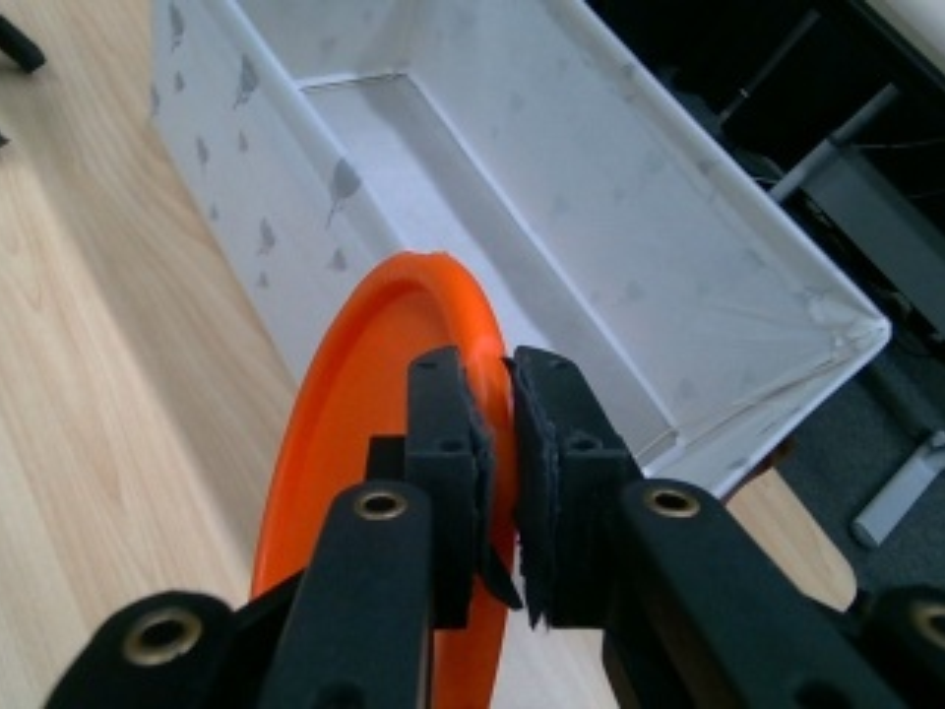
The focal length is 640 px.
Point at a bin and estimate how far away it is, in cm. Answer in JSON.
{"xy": [580, 190], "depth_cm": 54.6}
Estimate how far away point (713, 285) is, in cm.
48.0
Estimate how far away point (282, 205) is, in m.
0.36
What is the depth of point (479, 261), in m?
0.57
